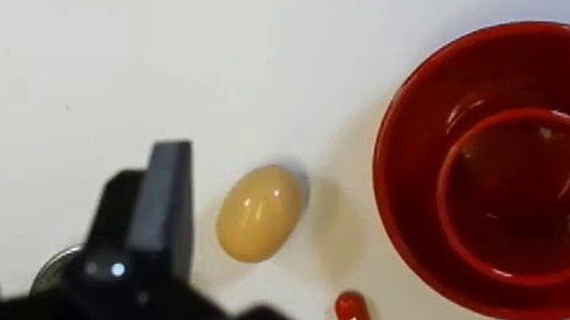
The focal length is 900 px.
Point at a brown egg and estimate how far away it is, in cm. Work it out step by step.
Position in the image: (261, 208)
Opposite edges: (230, 256), (288, 169)
Apparent size = sqrt((288 - 230)^2 + (256 - 169)^2) = 105 px
Actual size ≈ 6.2 cm
Distance = focal length * actual size / apparent size = 900 * 6.2 / 105 = 53.1 cm
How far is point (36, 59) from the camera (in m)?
0.572
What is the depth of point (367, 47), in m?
0.535
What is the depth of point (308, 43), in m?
0.541
